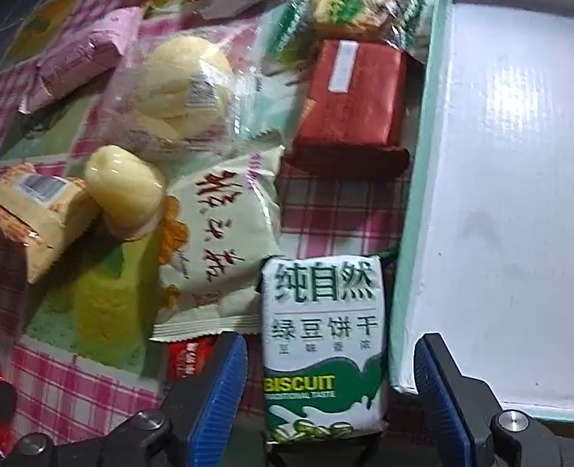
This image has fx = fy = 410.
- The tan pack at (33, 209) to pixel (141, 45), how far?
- around 10.9 centimeters
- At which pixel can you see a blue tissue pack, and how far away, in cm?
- This image doesn't seem to have a blue tissue pack in it.
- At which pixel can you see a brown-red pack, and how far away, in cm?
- (353, 101), 16.8 centimeters
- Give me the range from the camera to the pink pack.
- around 25.1 centimeters
